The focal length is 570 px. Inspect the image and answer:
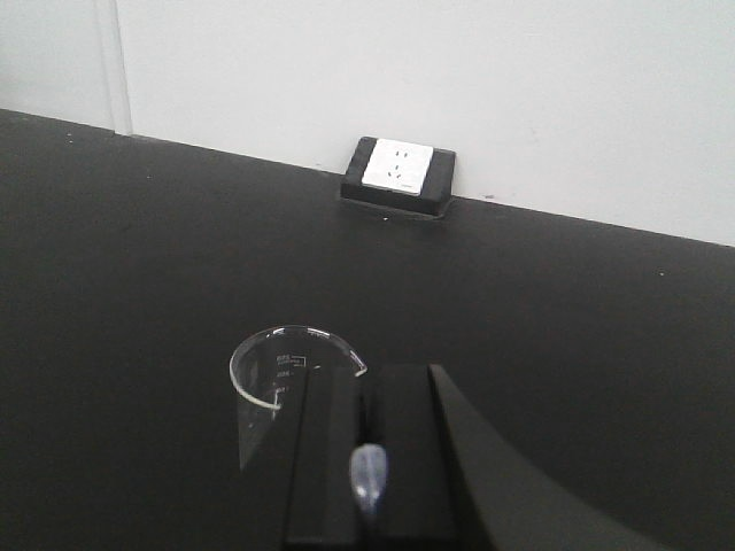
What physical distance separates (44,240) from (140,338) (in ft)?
0.767

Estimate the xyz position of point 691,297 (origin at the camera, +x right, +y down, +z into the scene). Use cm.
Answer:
(36.5, 4.5, 63.7)

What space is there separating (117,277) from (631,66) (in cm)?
65.4

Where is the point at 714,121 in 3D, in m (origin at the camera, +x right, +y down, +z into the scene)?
(0.435, -0.170, 0.708)

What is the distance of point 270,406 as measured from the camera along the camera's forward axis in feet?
0.991

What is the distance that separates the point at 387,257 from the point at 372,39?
0.334 m

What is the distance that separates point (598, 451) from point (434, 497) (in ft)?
1.290

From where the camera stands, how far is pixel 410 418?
0.326 feet

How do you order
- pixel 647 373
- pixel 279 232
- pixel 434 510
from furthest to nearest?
pixel 279 232
pixel 647 373
pixel 434 510

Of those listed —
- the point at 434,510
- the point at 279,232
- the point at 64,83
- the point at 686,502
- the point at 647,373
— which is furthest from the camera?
the point at 64,83

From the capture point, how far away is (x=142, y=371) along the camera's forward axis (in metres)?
0.464

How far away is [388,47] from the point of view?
2.612 ft

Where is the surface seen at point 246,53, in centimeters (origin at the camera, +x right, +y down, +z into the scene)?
(-18.2, -31.2, 86.7)

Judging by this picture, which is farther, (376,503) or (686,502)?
(686,502)

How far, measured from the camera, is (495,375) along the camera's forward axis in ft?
1.613

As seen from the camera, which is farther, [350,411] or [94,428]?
[94,428]

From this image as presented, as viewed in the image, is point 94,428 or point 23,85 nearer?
point 94,428

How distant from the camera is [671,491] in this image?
395 millimetres

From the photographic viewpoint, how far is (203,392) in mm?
447

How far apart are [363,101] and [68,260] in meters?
0.455

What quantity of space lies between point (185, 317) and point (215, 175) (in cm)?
37.9

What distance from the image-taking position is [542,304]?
23.69 inches

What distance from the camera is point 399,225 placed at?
2.461 ft
